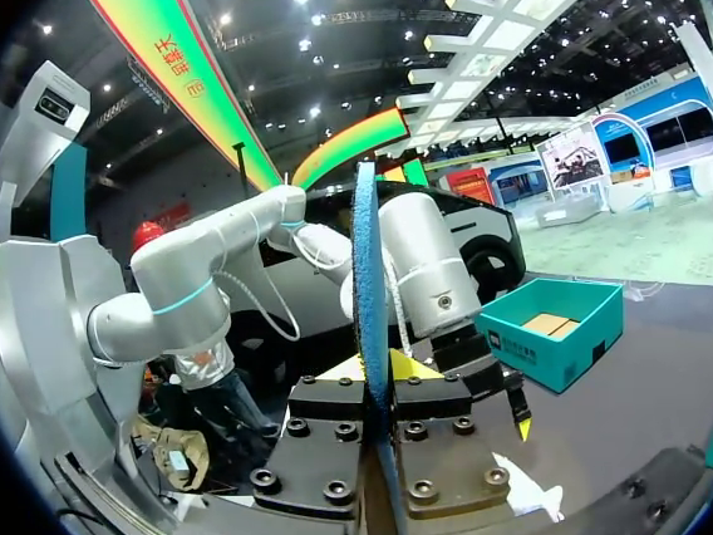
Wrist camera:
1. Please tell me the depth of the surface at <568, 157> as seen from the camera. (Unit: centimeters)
It's roughly 524.0 centimeters from the lens.
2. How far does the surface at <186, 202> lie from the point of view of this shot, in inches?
The camera is 241.2 inches from the surface at <186, 202>.
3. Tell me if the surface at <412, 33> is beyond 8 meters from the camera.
No.
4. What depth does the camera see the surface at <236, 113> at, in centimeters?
499.8 centimeters or so.
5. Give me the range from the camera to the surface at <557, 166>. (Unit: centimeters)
Its depth is about 564.1 centimeters.
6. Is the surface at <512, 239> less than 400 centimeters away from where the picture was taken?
Yes.
